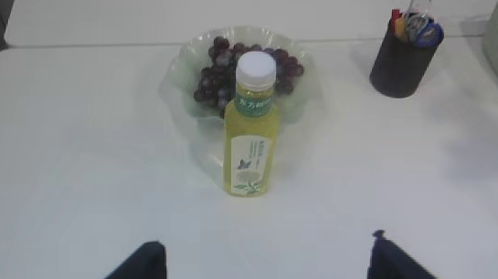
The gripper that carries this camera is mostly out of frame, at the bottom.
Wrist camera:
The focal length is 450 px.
Along the approach vector, what's the offset from the TCP to the bottle at (251, 115), in cm?
Answer:
36 cm.
To center the gripper on the bottle at (251, 115), go left or right?
Answer:
Left.
